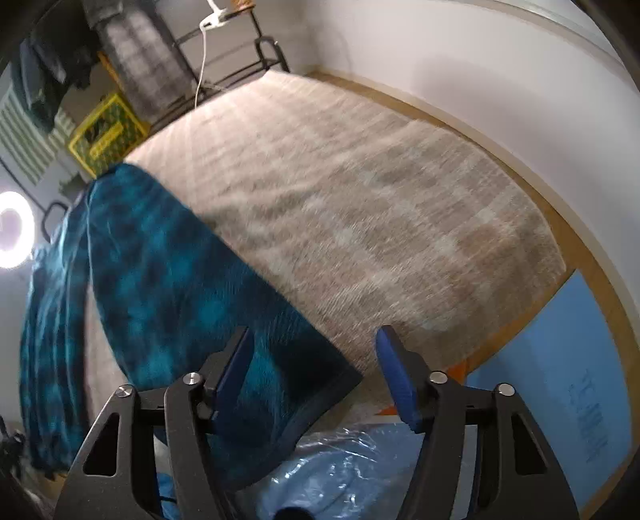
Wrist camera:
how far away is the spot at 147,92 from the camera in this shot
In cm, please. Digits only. 49.2
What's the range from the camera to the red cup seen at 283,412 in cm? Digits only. Not in the image
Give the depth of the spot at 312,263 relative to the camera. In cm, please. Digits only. 14.4
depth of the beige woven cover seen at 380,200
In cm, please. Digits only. 15.8
